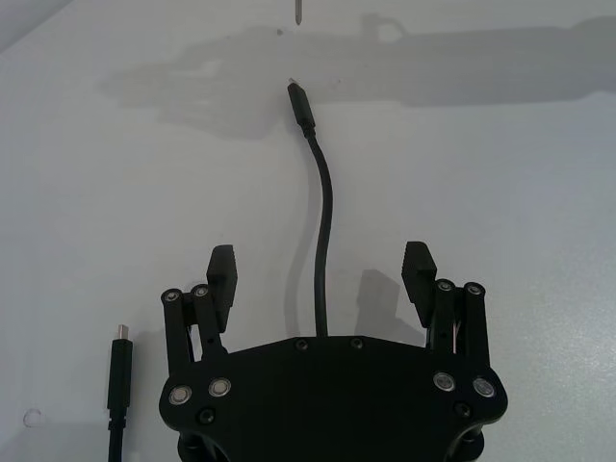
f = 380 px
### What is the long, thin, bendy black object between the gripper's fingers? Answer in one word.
Cable

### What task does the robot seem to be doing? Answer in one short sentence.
It seems to be getting ready to handle a cable on the table.

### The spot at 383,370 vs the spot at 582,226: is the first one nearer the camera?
Yes

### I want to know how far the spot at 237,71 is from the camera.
Approximately 285 mm

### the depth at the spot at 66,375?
Approximately 201 mm

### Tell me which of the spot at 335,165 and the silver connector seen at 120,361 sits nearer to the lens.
The silver connector seen at 120,361

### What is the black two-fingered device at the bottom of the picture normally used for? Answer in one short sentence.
It is used to grasp and hold objects.

